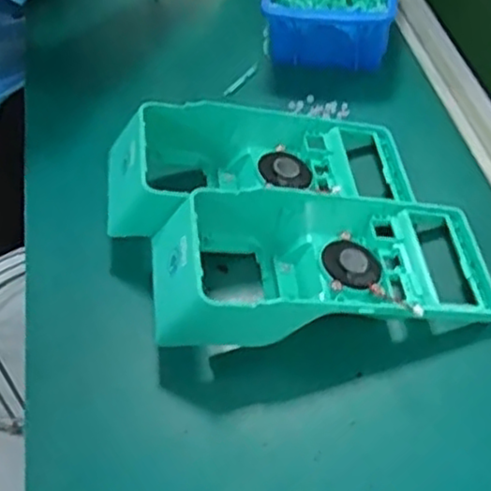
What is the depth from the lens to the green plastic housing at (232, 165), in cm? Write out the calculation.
Edges: (107, 177), (391, 137)
Actual span across the view ≈ 18.0 cm
Span in the image = √((391 - 107)² + (177 - 137)²) = 287 px
Focal length ≈ 690 px
Distance = focal length × actual span / span in the image = 690 × 18.0 / 287 = 43.3 cm
